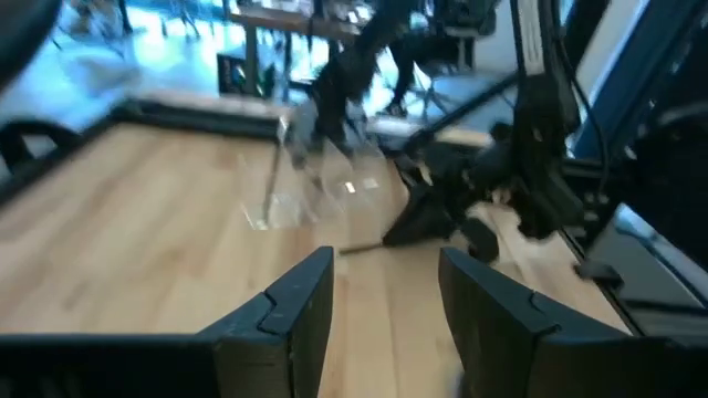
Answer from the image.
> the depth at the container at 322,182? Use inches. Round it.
22 in
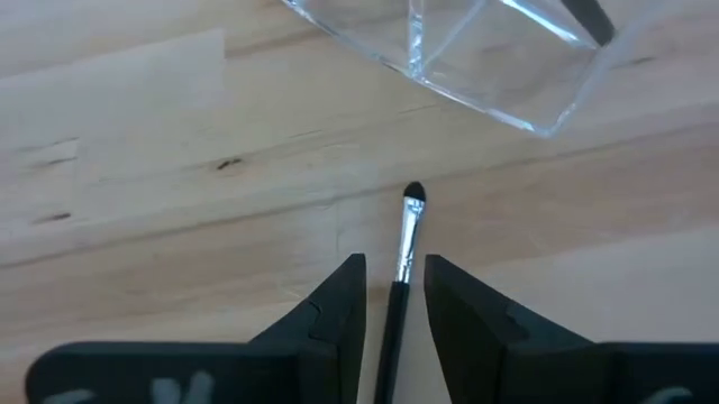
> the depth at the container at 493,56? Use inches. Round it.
6 in
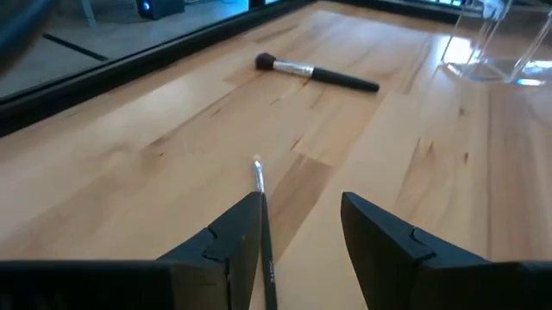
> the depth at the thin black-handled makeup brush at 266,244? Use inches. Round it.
6 in
